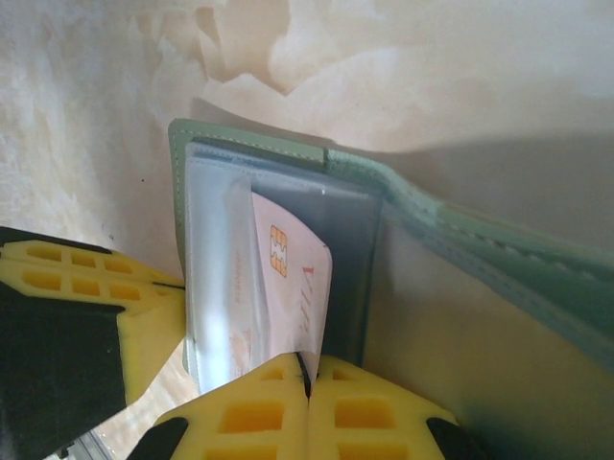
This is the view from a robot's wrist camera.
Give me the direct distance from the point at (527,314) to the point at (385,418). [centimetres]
~3.3 centimetres

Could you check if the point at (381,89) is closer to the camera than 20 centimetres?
yes

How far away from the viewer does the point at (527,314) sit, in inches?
~2.8 inches

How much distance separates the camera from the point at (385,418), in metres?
~0.069 metres

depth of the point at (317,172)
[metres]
~0.096 metres

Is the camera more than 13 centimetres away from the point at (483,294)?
no

